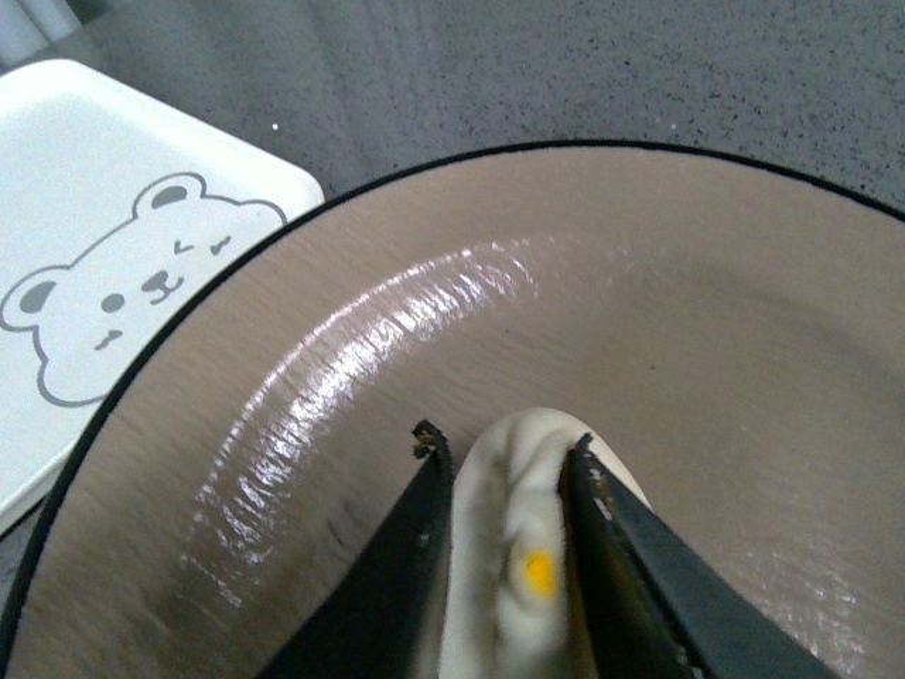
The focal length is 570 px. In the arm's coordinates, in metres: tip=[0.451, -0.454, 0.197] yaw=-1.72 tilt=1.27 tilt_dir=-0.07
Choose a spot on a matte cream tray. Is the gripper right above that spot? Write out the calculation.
Matte cream tray: at (129, 186)
Going straight down, the gripper lands at: (501, 466)
Offset right in the image ≈ -0.181 m
Offset up in the image ≈ 0.192 m
Image right, in the arm's axes = (cos(yaw), sin(yaw)) = (cos(-1.72), sin(-1.72)) = (-0.149, -0.989)
Image up, in the arm's axes = (-sin(yaw), cos(yaw)) = (0.989, -0.149)
Move = offset right * image right + offset up * image up = -0.181 * (-0.149, -0.989) + 0.192 * (0.989, -0.149) = (0.217, 0.150) m
Target = tip + move = (0.451, -0.454) + (0.217, 0.150) = (0.668, -0.304) m
Distance to move = sqrt(0.217^2 + 0.150^2) = 0.264 m
Lined up (within 0.02 m)? 0.264 >= 0.02, so no
